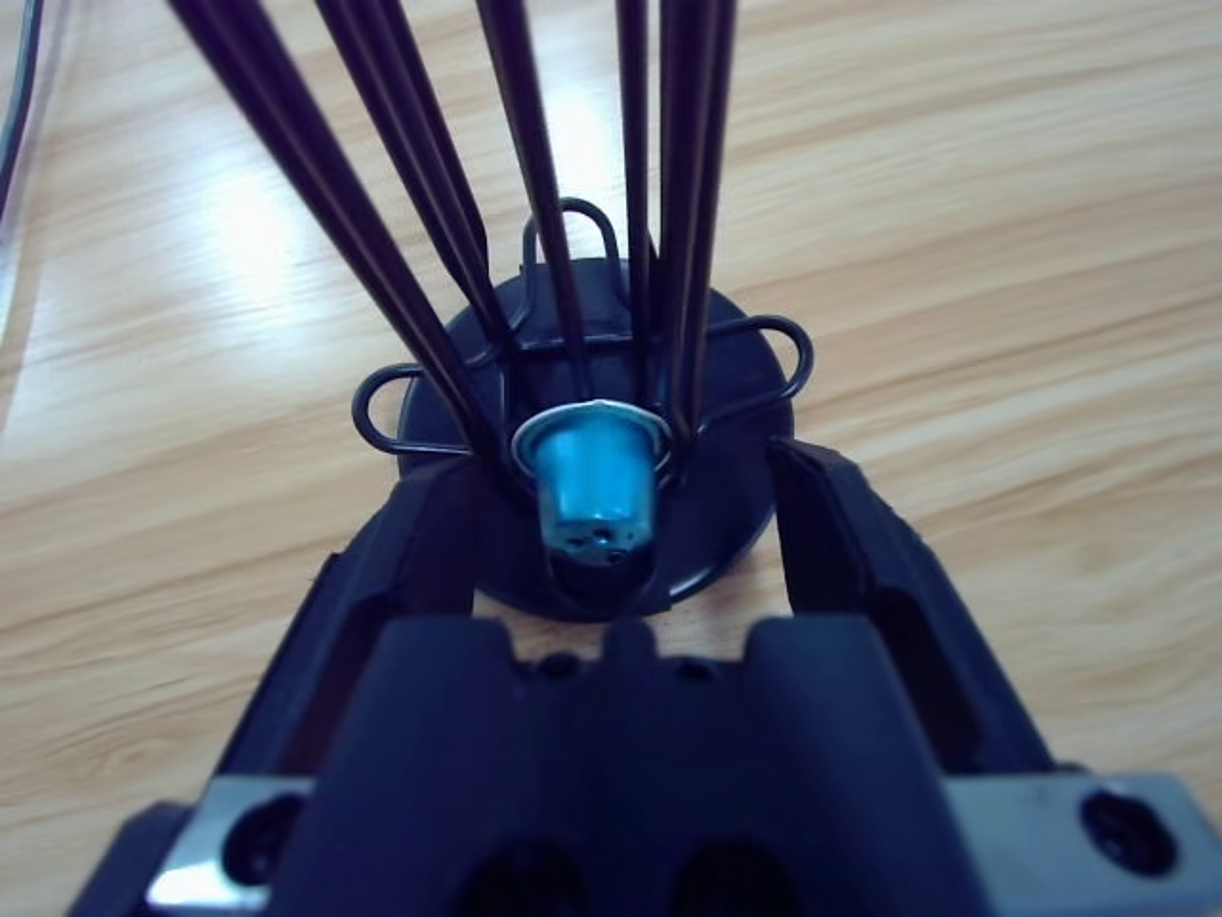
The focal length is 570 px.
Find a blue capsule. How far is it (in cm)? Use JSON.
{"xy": [596, 488], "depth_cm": 11.7}
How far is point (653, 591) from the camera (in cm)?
14.4
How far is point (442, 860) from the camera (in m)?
0.041
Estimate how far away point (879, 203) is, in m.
0.190
